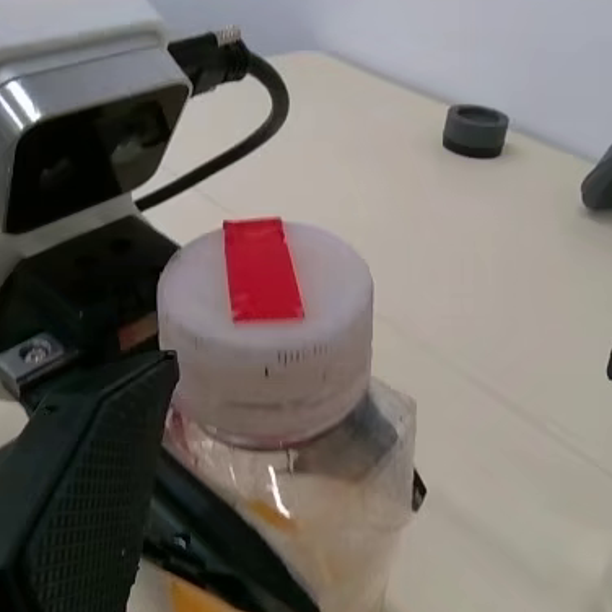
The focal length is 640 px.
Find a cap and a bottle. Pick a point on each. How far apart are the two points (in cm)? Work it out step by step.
Cap: pixel (271, 383), depth: about 11.9 cm
Bottle: pixel (282, 420), depth: about 12.5 cm
Difference across the image: about 0.8 cm
Depth difference = 12.5 - 11.9 = 0.6 cm
Distance = sqrt(difference across the image^2 + depth difference^2) = sqrt(0.8^2 + 0.6^2) = 1.0 cm
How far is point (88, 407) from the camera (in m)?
0.075
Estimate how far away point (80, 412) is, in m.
0.074
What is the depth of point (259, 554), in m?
0.126
